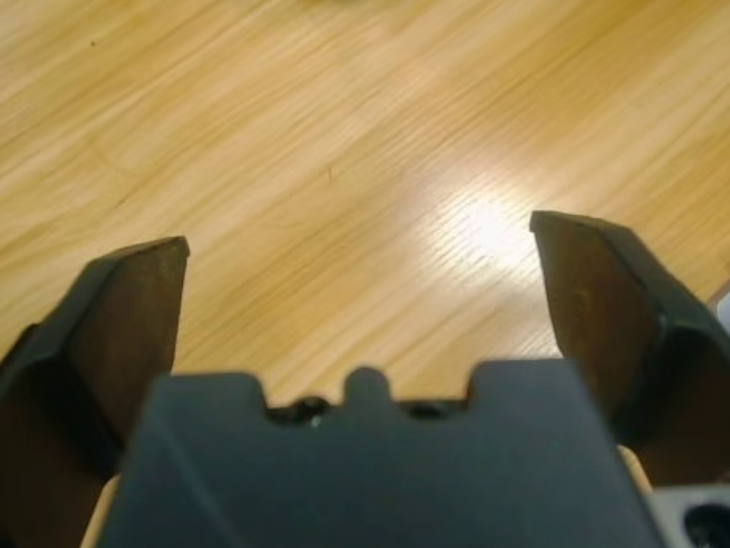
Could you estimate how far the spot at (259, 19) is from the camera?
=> 27 centimeters
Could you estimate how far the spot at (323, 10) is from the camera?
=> 28 centimeters
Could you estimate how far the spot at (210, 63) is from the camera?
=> 26 centimeters
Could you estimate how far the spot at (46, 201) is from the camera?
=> 25 centimeters
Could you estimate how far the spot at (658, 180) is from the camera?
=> 30 centimeters
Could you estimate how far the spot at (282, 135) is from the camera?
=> 27 centimeters
